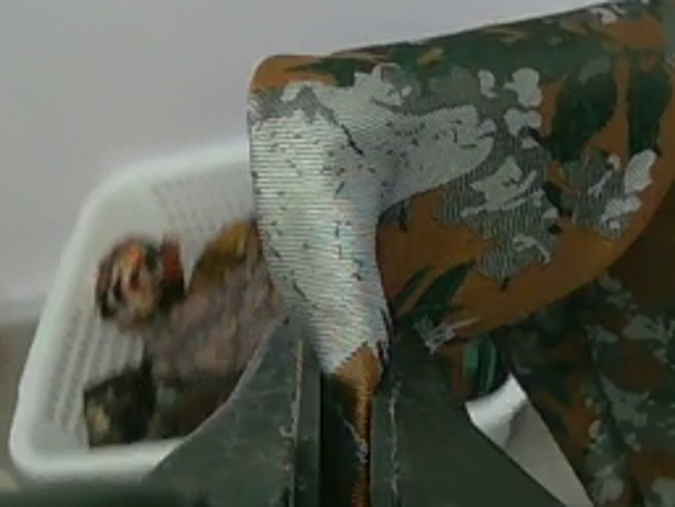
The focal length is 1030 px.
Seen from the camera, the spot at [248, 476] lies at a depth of 88 mm.
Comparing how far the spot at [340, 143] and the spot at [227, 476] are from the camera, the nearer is the spot at [227, 476].
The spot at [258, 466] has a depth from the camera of 91 mm.
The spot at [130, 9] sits 684 mm from the camera.
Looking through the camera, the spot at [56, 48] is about 712 mm away.
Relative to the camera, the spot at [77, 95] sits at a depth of 745 mm.
